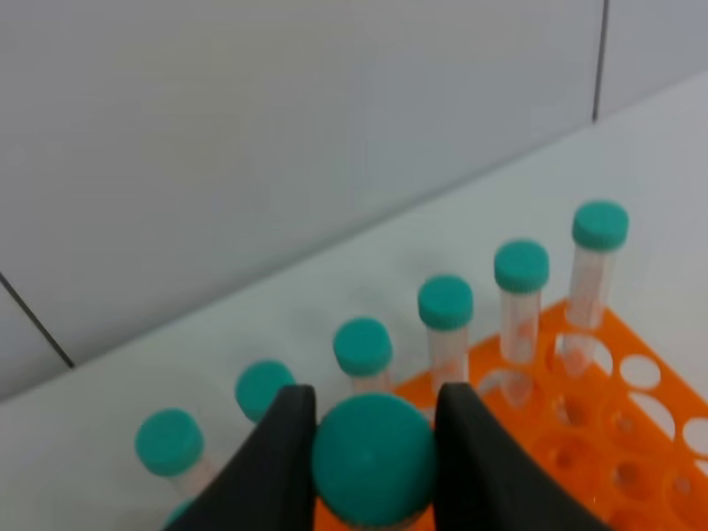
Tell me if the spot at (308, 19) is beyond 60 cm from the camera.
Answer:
no
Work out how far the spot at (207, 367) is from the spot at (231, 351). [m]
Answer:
0.016 m or so.
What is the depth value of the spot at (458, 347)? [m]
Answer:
0.253 m, roughly.
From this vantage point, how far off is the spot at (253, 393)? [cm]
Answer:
21.6 cm or so.
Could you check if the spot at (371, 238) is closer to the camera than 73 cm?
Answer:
yes
